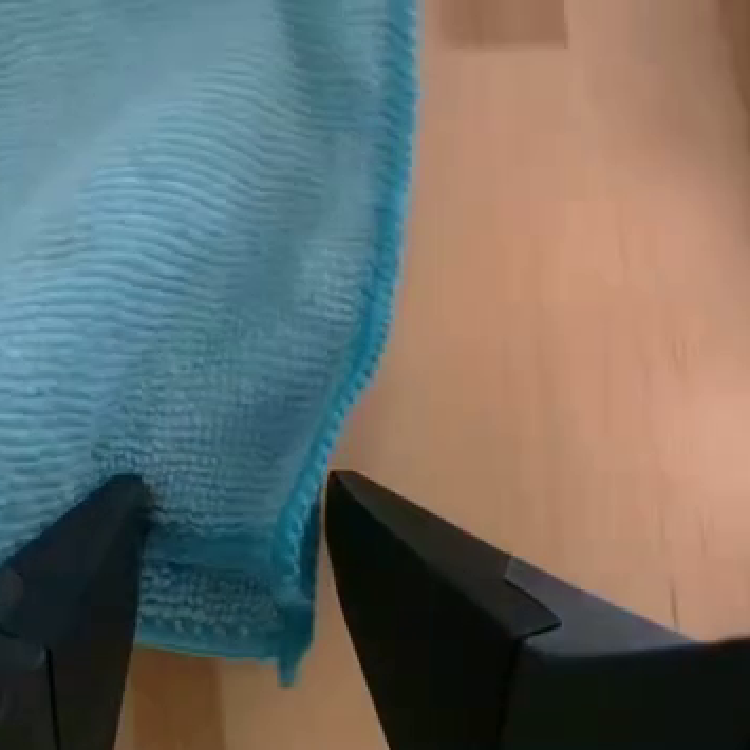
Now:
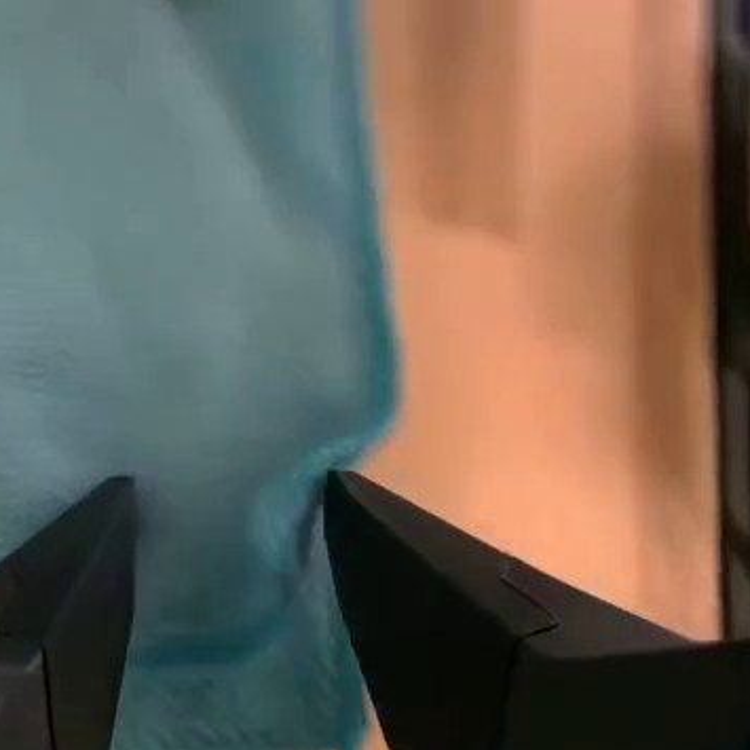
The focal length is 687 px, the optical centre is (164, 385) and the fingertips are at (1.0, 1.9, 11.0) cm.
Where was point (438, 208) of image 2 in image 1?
[461, 30]
